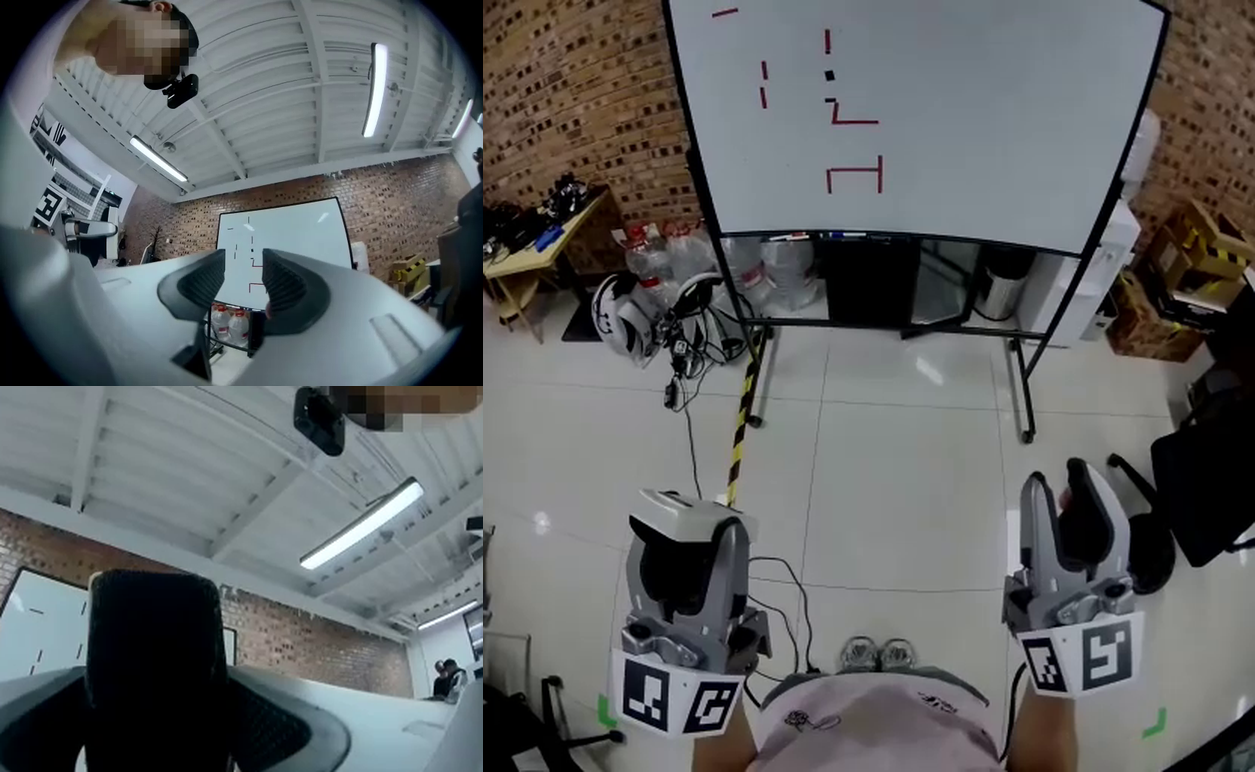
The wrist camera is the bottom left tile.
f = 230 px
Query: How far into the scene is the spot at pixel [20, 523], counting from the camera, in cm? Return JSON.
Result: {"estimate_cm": 129.5}
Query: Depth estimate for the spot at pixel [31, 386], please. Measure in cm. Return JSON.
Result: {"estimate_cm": 82.9}
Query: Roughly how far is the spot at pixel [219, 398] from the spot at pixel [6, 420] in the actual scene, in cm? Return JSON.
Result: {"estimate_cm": 170.6}
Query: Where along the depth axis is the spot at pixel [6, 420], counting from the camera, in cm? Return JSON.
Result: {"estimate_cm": 93.7}
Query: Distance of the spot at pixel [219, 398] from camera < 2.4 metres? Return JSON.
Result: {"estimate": true}
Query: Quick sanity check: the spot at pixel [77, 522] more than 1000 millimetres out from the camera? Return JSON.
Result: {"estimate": true}
